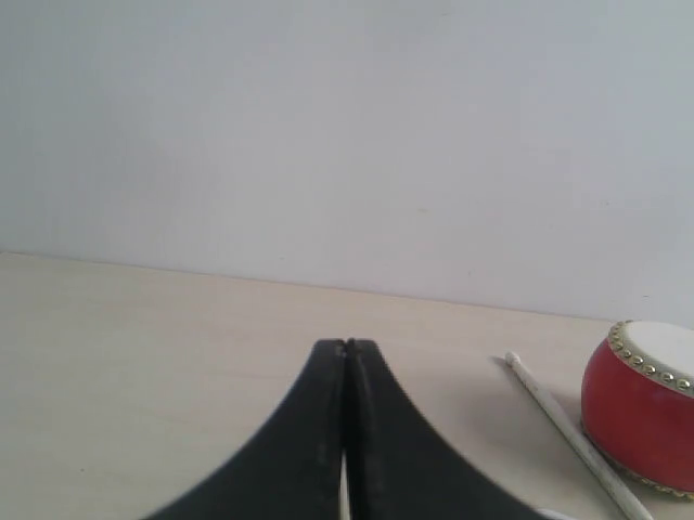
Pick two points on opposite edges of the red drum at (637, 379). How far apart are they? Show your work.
Physical span ≈ 12.3 cm
Opposite edges: (637, 322), (637, 477)
Span in the image = 477 − 322 = 155 px
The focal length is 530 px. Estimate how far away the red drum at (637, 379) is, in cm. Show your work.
Distance from the camera = focal length × physical span ÷ span in the image = 530 × 12.3 ÷ 155 = 42.1 cm
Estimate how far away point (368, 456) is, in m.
0.074
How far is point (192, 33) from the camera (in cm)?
60.2
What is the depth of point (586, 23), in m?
0.609
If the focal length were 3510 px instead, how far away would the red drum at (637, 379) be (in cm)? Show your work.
Distance from the camera = focal length × physical span ÷ span in the image = 3510 × 12.3 ÷ 155 = 278.5 cm
